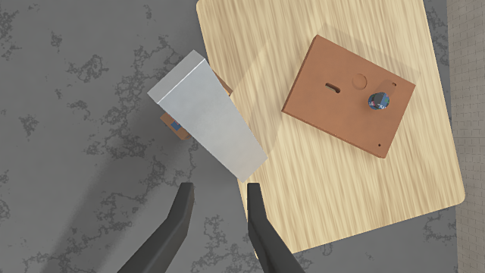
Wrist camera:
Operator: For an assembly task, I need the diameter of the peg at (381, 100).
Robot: 25 mm.
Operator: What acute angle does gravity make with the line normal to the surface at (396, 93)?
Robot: 0°.
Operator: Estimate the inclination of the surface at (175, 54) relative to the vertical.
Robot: 90°.
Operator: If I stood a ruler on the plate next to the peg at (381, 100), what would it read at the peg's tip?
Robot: 16 mm.
